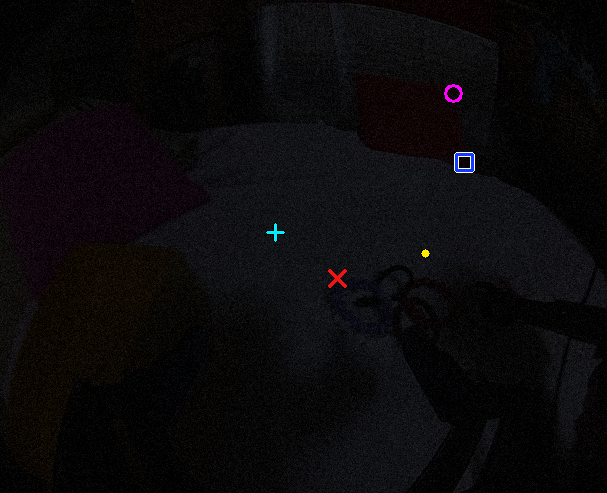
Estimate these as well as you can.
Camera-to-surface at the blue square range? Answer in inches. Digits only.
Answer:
24.0
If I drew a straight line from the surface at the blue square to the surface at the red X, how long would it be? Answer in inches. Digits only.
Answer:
29.0
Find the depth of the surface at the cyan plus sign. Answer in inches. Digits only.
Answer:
11.4
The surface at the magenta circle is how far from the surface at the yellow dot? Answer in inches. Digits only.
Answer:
33.2
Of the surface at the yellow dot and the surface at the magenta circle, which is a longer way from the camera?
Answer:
surface at the magenta circle
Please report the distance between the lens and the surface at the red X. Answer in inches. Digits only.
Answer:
9.0
